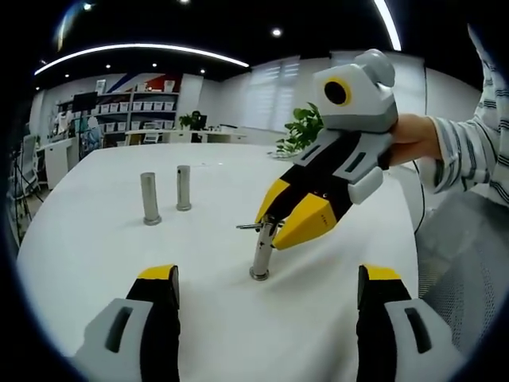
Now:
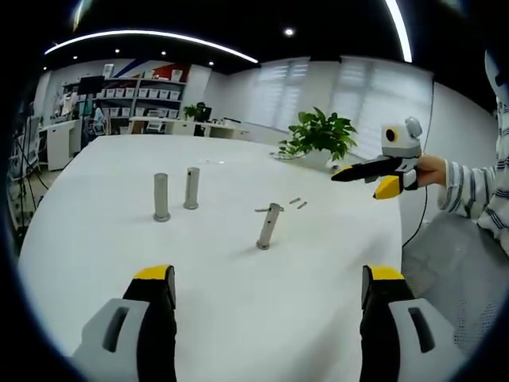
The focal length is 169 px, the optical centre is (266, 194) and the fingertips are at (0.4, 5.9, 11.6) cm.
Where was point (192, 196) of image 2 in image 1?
[184, 196]
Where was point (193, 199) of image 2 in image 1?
[186, 200]
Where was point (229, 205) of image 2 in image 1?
[224, 204]
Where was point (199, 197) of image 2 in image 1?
[191, 198]
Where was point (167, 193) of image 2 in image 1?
[155, 193]
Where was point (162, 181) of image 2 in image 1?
[149, 180]
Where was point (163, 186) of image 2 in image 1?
[150, 186]
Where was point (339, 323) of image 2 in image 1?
[346, 319]
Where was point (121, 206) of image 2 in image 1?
[112, 212]
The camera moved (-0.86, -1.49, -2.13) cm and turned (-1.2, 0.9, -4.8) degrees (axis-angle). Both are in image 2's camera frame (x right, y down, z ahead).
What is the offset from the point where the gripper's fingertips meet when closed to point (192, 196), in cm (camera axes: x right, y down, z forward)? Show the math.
In image 1: (184, 196)
Lens distortion: too large to triangulate
Estimated depth ≈ 24.8 cm
Right of the camera ≈ -11.7 cm
Down from the camera ≈ 0.2 cm
From the fingertips = (right, down, depth) - fingertips = (-11.7, 0.2, 24.8) - (0.4, 5.9, 11.6) = (-12.1, -5.7, 13.2) cm
Is that point where the fingertips would close? no
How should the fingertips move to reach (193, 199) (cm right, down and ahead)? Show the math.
In image 1: (186, 200)
Lens distortion: too large to triangulate
Estimated depth ≈ 25.2 cm
Right of the camera ≈ -11.6 cm
Down from the camera ≈ 0.7 cm
From the fingertips = (right, down, depth) - fingertips = (-11.6, 0.7, 25.2) - (0.4, 5.9, 11.6) = (-12.0, -5.2, 13.6) cm
Is that point where the fingertips would close? no
